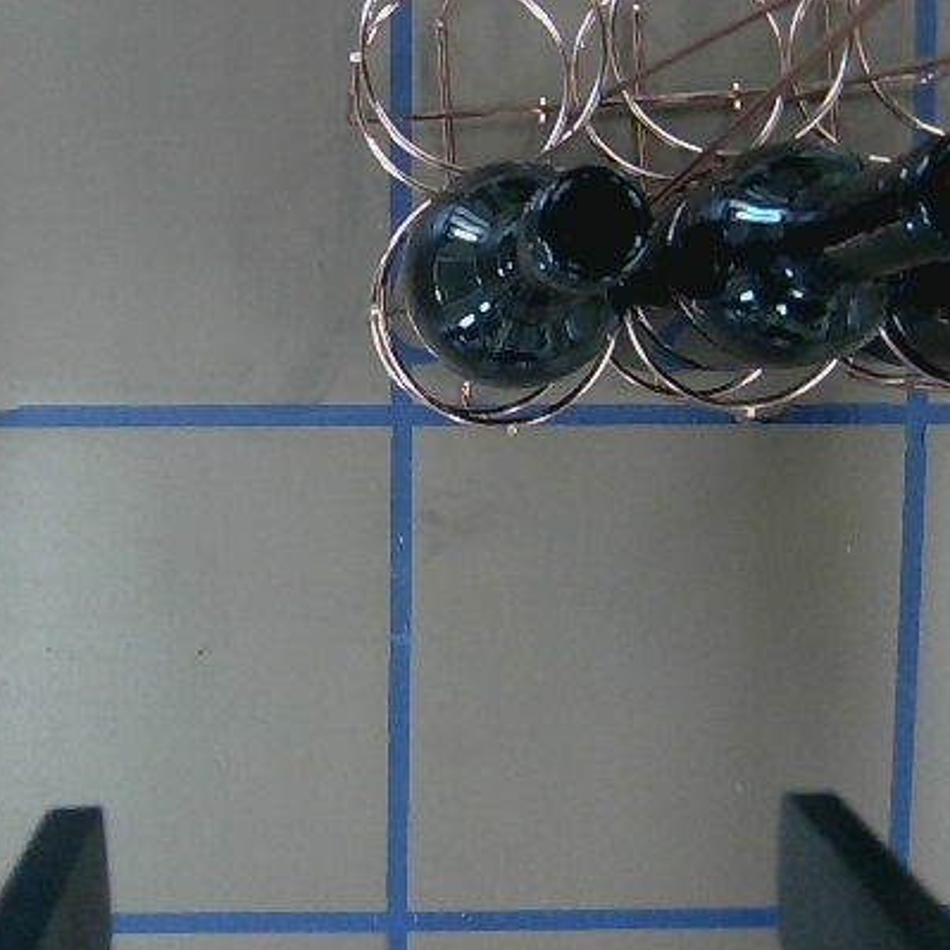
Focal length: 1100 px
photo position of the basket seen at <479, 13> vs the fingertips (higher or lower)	Higher.
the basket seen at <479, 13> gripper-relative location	Right 4.3 cm; up 20.8 cm; forward 35.2 cm.
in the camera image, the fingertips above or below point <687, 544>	Below.
